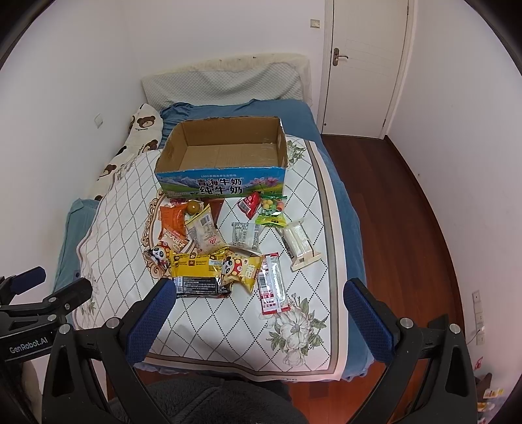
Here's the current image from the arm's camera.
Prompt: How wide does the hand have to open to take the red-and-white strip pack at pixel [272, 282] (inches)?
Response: Approximately 2.1 inches.

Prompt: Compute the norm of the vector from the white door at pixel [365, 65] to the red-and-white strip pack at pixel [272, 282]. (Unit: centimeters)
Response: Approximately 214.9 centimeters.

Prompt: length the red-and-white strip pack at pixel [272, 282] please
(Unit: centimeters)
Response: Approximately 13.1 centimeters.

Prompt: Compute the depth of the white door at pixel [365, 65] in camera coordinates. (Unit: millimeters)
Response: Approximately 1318 millimeters.

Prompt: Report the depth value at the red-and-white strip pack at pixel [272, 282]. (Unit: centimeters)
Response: Approximately 42.1 centimeters.

